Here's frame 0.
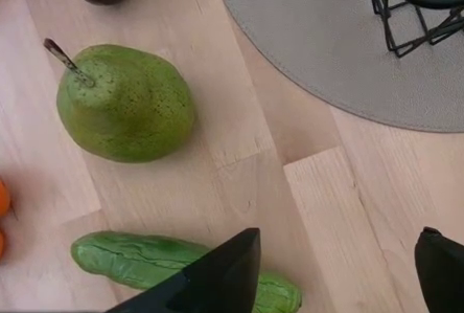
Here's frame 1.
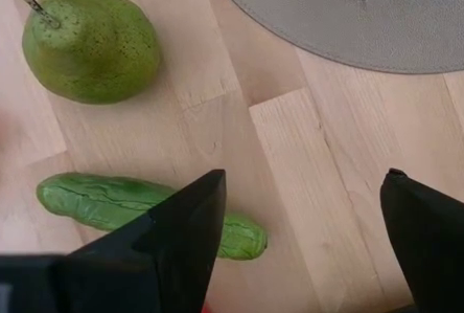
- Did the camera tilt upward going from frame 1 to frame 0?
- yes
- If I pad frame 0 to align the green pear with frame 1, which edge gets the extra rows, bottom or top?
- bottom
